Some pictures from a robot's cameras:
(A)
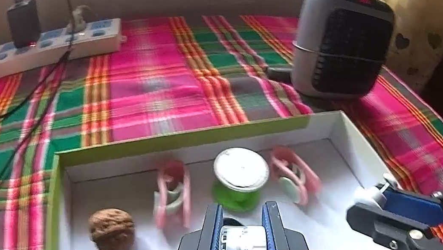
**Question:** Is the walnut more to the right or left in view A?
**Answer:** left

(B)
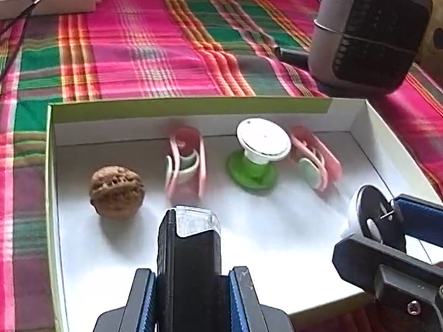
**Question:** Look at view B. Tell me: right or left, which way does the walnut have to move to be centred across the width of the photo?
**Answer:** right

